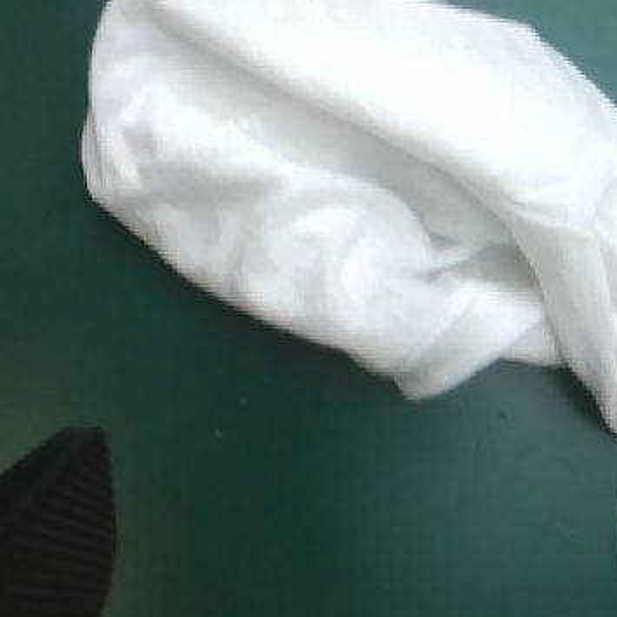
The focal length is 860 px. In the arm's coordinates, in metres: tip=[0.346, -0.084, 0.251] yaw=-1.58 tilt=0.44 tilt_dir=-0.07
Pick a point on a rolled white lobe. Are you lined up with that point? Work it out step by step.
Rolled white lobe: at (341, 218)
Spot straight below the gripper: (360, 393)
Error right in the image ≈ -0.005 m
Error up in the image ≈ 0.059 m
Image right, in the arm's axes = (cos(yaw), sin(yaw)) = (cos(-1.58), sin(-1.58)) = (-0.009, -1.000)
Image up, in the arm's axes = (-sin(yaw), cos(yaw)) = (1.000, -0.009)
Move = error right × image right + error up × image up = -0.005 × (-0.009, -1.000) + 0.059 × (1.000, -0.009) = (0.059, 0.004) m
Goal = tip + move = (0.346, -0.084) + (0.059, 0.004) = (0.405, -0.080) m
Distance to move = √(0.059² + 0.004²) = 0.059 m
Lined up (within 0.02 m)? 0.059 ≥ 0.02, so no
